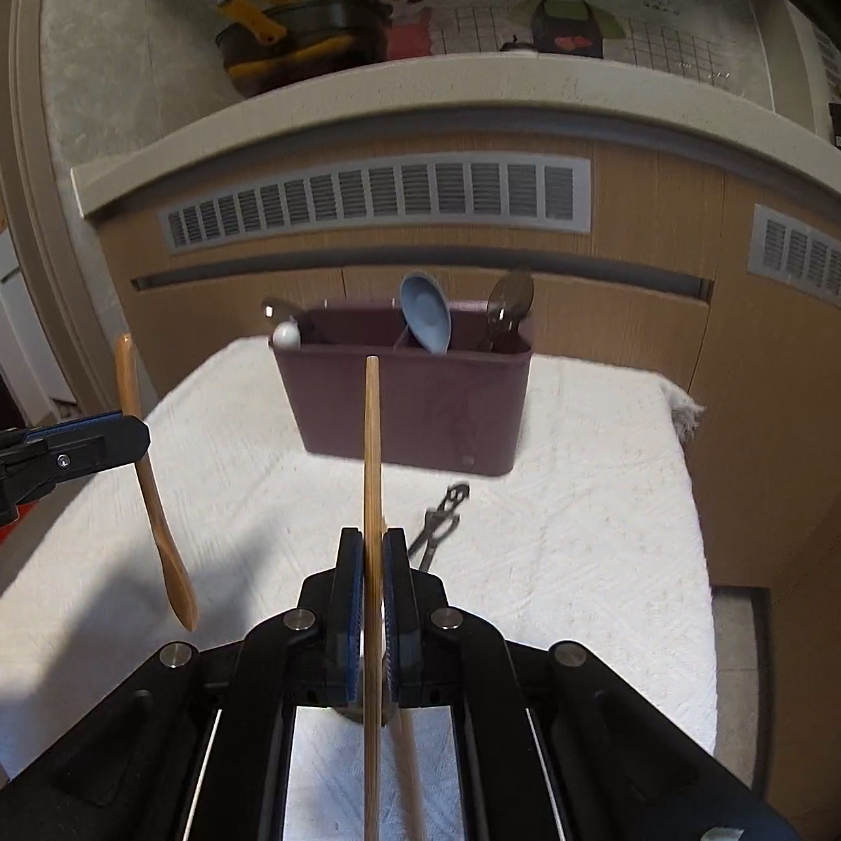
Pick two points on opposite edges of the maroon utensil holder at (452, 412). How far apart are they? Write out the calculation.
Actual size ≈ 17.6 cm
Opposite edges: (278, 365), (524, 394)
Size in pixels = √((524 - 278)² + (394 - 365)²) = 248 px
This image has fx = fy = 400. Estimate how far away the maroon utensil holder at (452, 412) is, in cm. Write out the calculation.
Distance = focal length × actual size / size in pixels = 400 × 17.6 / 248 = 28.4 cm
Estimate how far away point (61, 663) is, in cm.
19.5
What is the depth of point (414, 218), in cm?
39.4
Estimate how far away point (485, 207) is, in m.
0.36
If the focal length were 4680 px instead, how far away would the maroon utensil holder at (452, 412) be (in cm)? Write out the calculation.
Distance = focal length × actual size / size in pixels = 4680 × 17.6 / 248 = 332.1 cm
